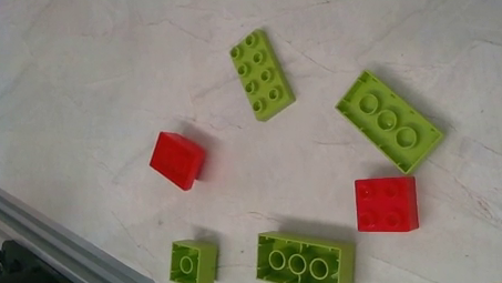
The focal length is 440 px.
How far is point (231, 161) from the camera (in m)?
0.347
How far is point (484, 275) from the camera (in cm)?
23.9
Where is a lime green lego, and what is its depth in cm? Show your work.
Position in the image: (382, 115)
Edge pixels: (351, 87), (425, 155)
Size in the image = √((425 − 351)² + (155 − 87)²) = 100 px
Physical size ≈ 6.4 cm
Distance = focal length × physical size ÷ size in the image = 440 × 6.4 ÷ 100 = 28.2 cm
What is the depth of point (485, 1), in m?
0.246
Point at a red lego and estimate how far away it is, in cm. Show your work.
Position in the image: (387, 209)
Edge pixels: (357, 207), (416, 203)
Size in the image = √((416 − 357)² + (207 − 203)²) = 59 px
Physical size ≈ 3.4 cm
Distance = focal length × physical size ÷ size in the image = 440 × 3.4 ÷ 59 = 25.4 cm
